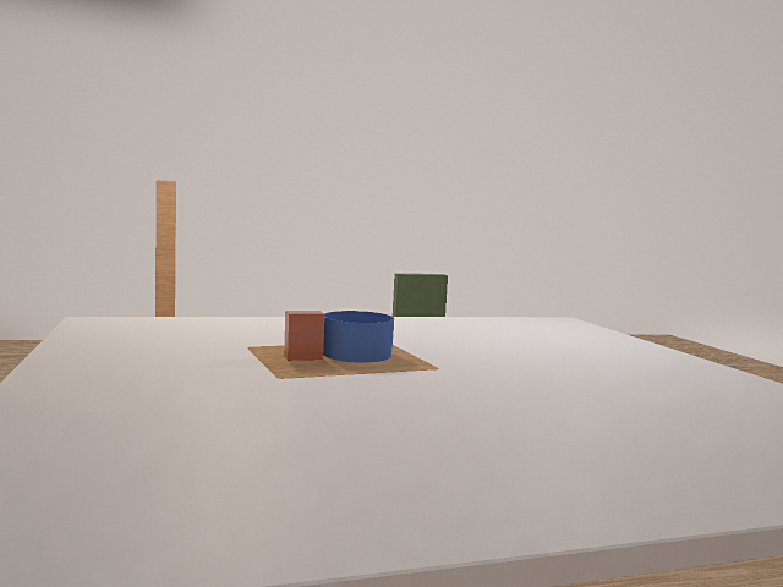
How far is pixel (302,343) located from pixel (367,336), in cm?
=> 10.7 centimeters.
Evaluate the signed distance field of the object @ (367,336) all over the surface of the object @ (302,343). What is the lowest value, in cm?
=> 0.7 centimeters.
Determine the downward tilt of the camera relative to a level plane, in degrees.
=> 7°.
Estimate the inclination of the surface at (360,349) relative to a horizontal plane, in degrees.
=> 88°.
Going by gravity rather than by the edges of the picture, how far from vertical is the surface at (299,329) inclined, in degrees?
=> 0°.
